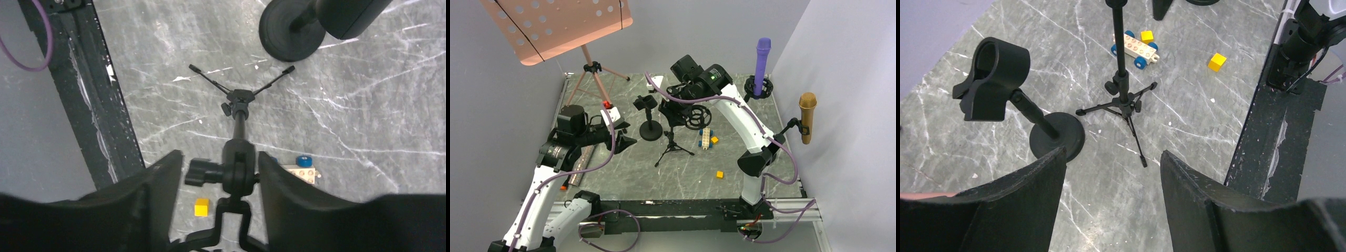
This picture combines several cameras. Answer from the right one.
What is the depth value of the empty clip near <997, 73> (cm)?
Answer: 22.8
What is the projected distance from the fingertips to the toy car near <1134, 50> along the approach direction (cm)?
Answer: 36.5
Should the hand be moved left or right to match up with the empty clip near <997, 73>?
Answer: left
Quick one: lateral offset from the jaws to the toy car near <1134, 50> (cm)?
Answer: 2.9 to the right
